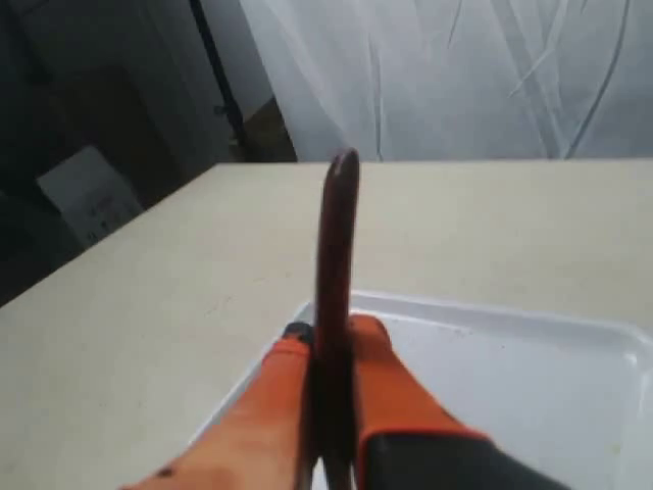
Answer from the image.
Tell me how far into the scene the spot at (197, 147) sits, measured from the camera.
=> ~162.5 cm
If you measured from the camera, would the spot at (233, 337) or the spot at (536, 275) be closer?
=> the spot at (536, 275)
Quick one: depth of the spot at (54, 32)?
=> ~175.8 cm
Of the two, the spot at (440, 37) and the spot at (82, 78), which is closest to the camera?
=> the spot at (440, 37)
